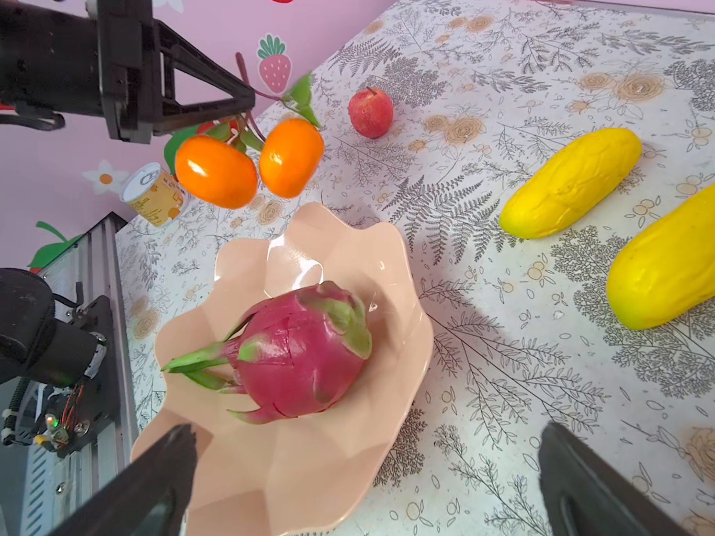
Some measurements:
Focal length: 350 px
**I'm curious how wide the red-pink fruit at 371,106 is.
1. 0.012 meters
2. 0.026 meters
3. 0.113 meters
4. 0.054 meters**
4

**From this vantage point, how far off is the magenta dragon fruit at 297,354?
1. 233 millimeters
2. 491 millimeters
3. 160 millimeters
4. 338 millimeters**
1

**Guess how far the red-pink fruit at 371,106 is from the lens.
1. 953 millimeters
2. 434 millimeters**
2

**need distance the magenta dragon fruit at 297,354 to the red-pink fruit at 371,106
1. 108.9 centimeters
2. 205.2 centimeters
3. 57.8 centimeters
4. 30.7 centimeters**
4

